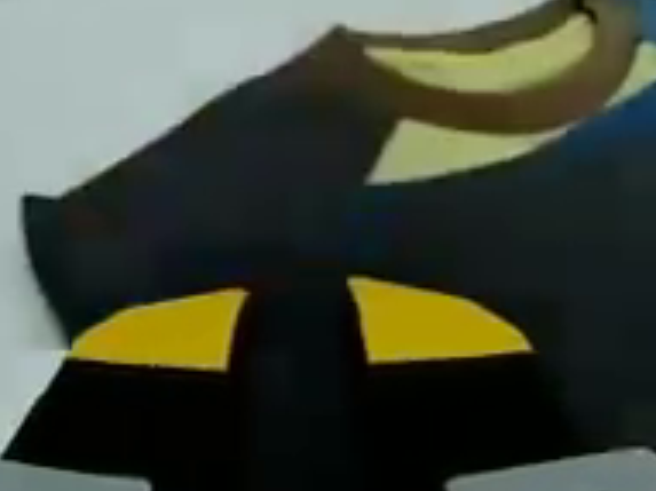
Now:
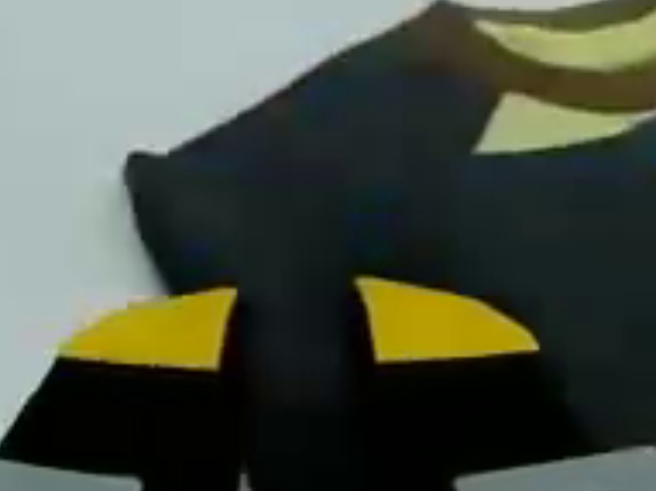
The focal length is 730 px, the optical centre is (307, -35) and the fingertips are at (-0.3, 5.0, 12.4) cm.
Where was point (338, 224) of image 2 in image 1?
[234, 260]
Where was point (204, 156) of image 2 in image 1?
[97, 197]
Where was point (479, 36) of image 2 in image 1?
[372, 63]
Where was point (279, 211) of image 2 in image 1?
[174, 248]
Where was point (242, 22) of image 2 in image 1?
[140, 60]
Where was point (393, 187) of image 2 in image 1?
[285, 221]
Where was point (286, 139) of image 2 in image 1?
[178, 178]
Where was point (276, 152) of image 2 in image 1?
[168, 191]
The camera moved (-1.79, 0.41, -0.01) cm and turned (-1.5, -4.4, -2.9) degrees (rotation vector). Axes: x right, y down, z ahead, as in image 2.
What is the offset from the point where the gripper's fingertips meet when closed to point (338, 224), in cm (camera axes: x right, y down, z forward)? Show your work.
Match in image 1: (234, 260)
Lens distortion: too large to triangulate
Depth ≈ 18.6 cm
Right of the camera ≈ 0.8 cm
Down from the camera ≈ 6.9 cm
Offset = (right, down, depth) - fingertips = (0.8, 6.9, 18.6) - (-0.3, 5.0, 12.4) = (1.1, 1.9, 6.2) cm
Is that point where the fingertips would close? no
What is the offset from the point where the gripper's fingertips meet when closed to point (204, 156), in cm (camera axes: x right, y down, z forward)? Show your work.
Match in image 1: (97, 197)
Lens distortion: too large to triangulate
Depth ≈ 20.5 cm
Right of the camera ≈ -3.0 cm
Down from the camera ≈ 5.5 cm
Offset = (right, down, depth) - fingertips = (-3.0, 5.5, 20.5) - (-0.3, 5.0, 12.4) = (-2.7, 0.5, 8.1) cm
Is that point where the fingertips would close? no
